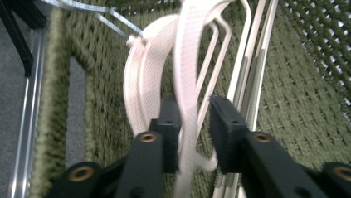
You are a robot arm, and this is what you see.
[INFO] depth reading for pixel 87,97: 0.136 m.
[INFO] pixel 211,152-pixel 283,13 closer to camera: Pixel 211,152.
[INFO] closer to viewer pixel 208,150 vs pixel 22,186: Pixel 208,150.
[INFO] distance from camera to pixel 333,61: 0.203 m.
